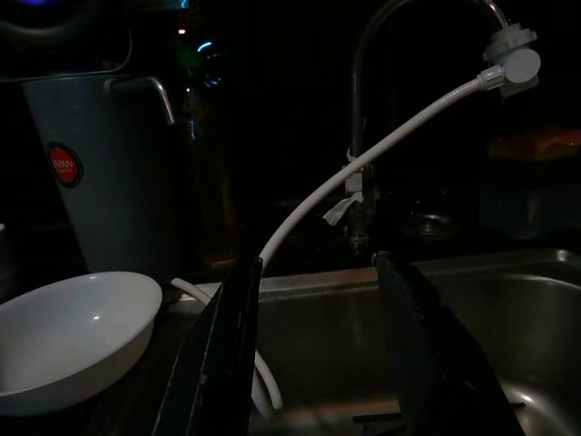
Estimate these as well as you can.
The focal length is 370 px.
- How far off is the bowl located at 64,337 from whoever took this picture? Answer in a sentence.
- From the viewpoint of this photo, the bowl located at 64,337 is 363 millimetres away.
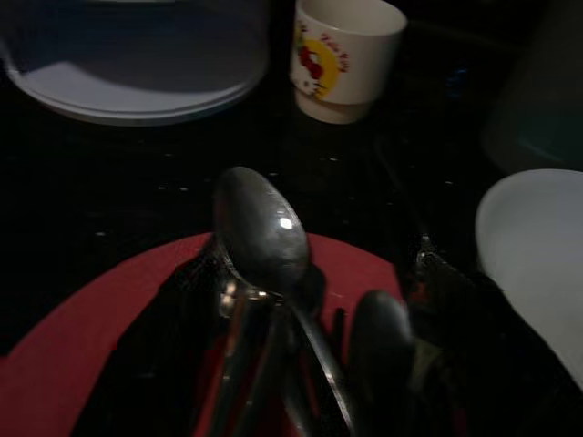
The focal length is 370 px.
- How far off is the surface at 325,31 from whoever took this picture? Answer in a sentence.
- From the viewpoint of this photo, the surface at 325,31 is 277 millimetres away.
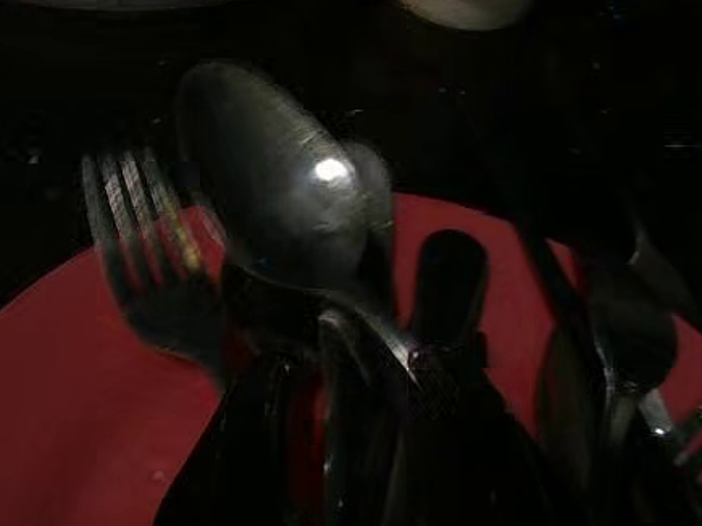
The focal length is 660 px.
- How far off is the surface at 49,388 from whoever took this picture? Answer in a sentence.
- From the viewpoint of this photo, the surface at 49,388 is 136 millimetres away.
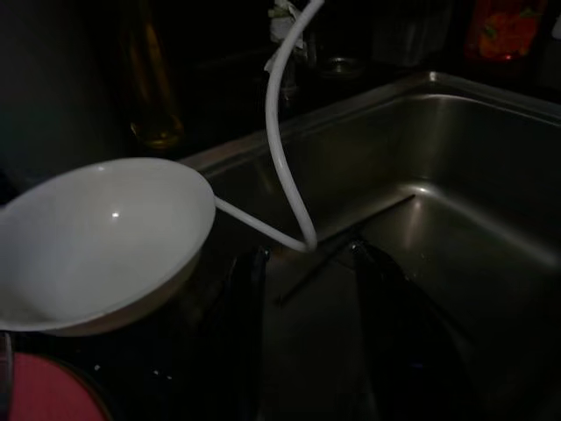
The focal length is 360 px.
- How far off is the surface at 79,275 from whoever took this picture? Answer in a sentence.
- From the viewpoint of this photo, the surface at 79,275 is 262 millimetres away.
